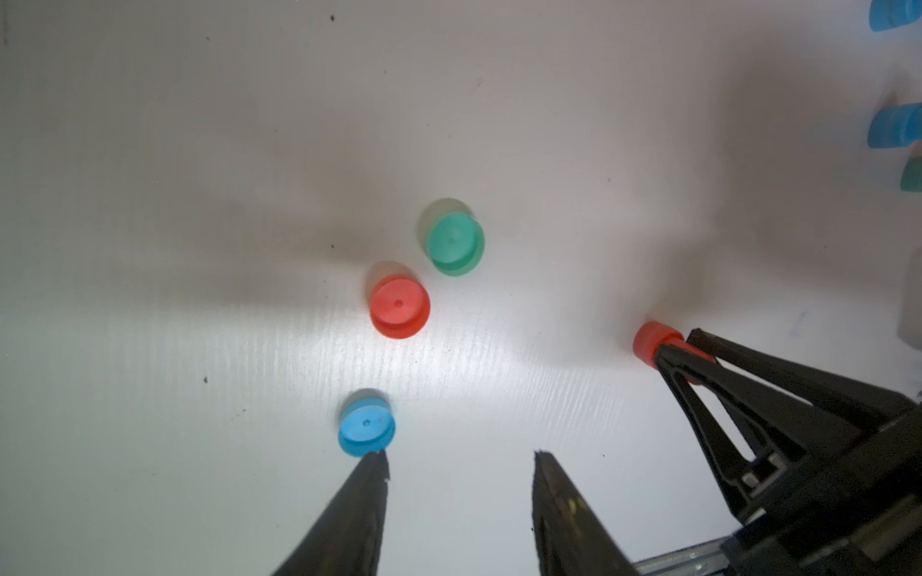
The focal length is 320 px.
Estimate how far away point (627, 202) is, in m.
0.18
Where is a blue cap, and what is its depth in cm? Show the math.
Location: (367, 429)
Endpoints: (338, 436), (393, 417)
Apparent span = √((393 - 338)² + (436 - 417)²) = 58 px
Real span ≈ 2.6 cm
Depth = focal length · real span / apparent span = 320 · 2.6 / 58 = 14.3 cm
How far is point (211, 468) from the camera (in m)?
0.14
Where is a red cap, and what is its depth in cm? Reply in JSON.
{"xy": [399, 306], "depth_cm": 14.4}
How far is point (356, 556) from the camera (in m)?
0.07
